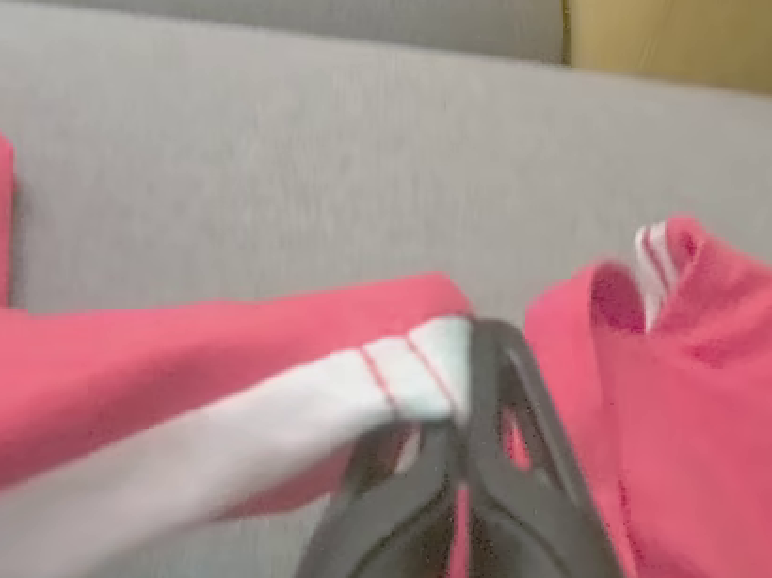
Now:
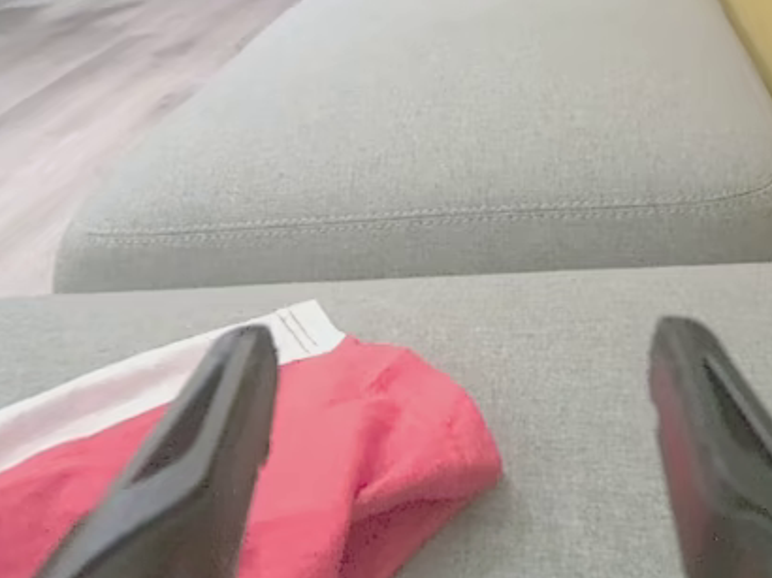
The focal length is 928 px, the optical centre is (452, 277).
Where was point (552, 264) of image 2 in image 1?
[254, 17]
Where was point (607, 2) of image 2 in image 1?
out of view
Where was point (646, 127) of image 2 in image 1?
out of view
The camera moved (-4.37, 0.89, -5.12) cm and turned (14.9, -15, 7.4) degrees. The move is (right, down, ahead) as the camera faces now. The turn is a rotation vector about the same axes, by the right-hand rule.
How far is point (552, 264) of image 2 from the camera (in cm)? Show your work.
Same point in image 1: (254, 17)
Lens distortion: small
With the camera's turn undone = (254, 17) rotated by (-14.9, 15, -7.4) degrees = (488, 279)
Disparity in x = 488 - 552 = -64 px
Pixels from centre = 488 - 452 = 36 px
Depth = (focal length * move right - pixels from centre * move ahead) / disparity = (928 * (-4.37) - 36 * (-5.12)) / (-64) = (-4055.36 - (-184.32)) / (-64) = -3871.04 / (-64) = 60.5 cm
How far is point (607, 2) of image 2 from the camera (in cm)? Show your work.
Same point in image 1: out of view, so can't triangulate
Depth by eye: about 94.5 cm
